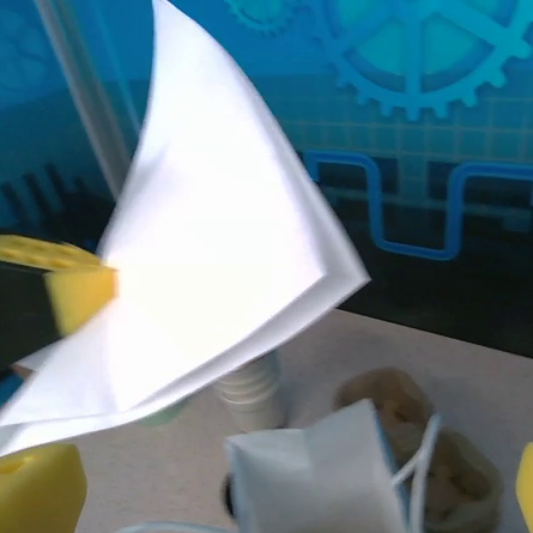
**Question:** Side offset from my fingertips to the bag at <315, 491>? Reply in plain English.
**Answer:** The left-right offset of the bag at <315, 491> with respect to the end effector is 1.6 cm to the right.

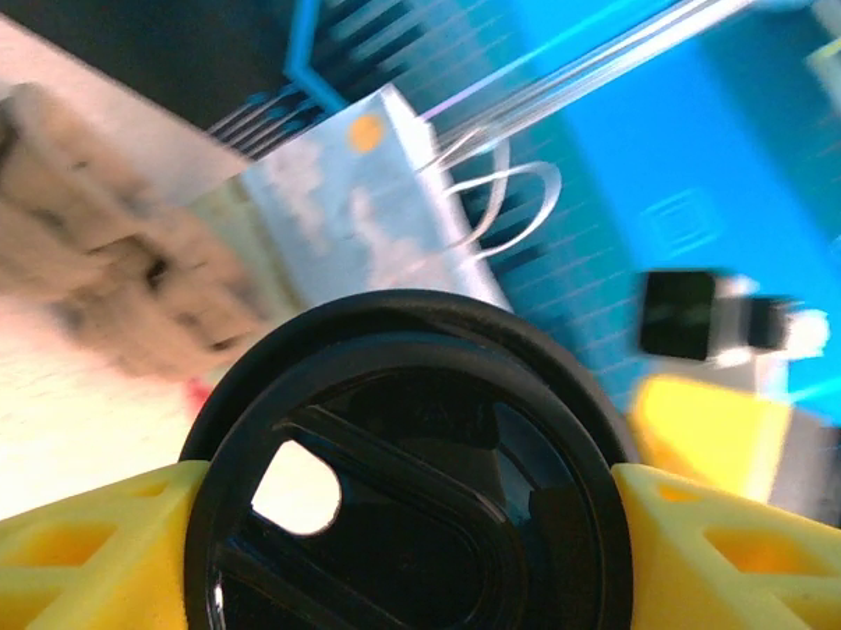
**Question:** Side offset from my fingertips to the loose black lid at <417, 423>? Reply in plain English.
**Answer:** The left-right offset of the loose black lid at <417, 423> with respect to the end effector is 0.1 cm to the right.

